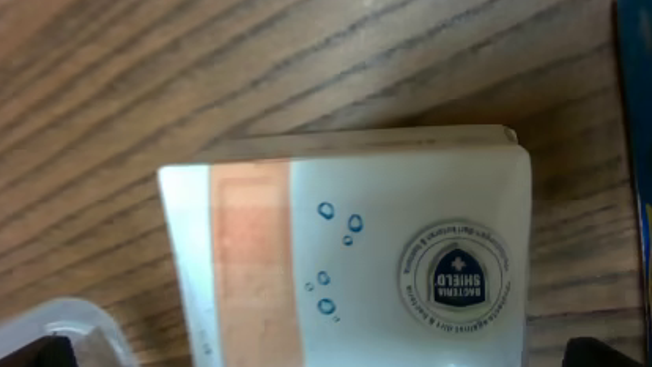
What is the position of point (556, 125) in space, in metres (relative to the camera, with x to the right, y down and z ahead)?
(0.057, -0.014, 0.127)

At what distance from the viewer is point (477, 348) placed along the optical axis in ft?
0.325

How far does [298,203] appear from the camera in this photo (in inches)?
4.09

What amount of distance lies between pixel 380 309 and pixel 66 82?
0.119 m

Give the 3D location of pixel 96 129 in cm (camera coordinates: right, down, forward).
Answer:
(-7.1, -1.7, 15.6)

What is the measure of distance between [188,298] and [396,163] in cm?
5.6

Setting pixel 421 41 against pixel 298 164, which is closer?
pixel 298 164

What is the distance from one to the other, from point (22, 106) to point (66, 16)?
34 millimetres

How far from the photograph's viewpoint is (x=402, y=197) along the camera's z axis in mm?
99

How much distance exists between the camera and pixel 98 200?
16.1 centimetres

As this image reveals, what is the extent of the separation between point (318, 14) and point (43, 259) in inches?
4.86

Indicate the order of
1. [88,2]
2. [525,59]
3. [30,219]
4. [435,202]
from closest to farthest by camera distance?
[435,202] < [525,59] < [88,2] < [30,219]

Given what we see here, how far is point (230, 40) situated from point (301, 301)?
7.6 cm

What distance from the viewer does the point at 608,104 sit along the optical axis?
123 mm

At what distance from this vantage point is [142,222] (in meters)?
0.159

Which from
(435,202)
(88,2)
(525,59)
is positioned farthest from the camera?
(88,2)

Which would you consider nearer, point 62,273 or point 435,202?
point 435,202

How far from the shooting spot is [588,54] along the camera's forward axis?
0.400ft

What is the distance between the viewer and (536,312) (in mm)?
138

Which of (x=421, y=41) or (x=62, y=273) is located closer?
(x=421, y=41)

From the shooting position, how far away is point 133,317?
0.168 m

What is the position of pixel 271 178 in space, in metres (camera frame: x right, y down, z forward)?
(-0.011, -0.001, 0.105)
